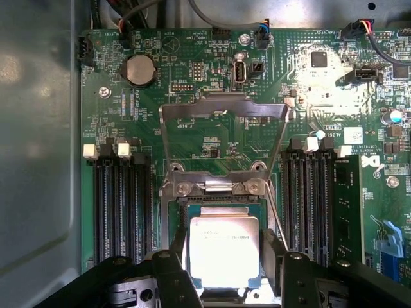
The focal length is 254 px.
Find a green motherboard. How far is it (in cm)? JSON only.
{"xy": [212, 138], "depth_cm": 17.1}
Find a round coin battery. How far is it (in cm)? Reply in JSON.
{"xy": [141, 70], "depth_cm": 16.6}
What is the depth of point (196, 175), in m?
0.167
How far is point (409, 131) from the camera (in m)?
0.175
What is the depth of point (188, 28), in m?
0.173
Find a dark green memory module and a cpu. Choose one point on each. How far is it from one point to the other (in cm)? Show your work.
Dark green memory module: at (346, 205), depth: about 15.2 cm
Cpu: at (224, 251), depth: about 14.2 cm
Difference in the image plane: about 7.9 cm
Depth difference = 15.2 - 14.2 = 1.0 cm
Total distance = sqrt(difference in the image plane^2 + depth difference^2) = sqrt(7.9^2 + 1.0^2) = 8.0 cm
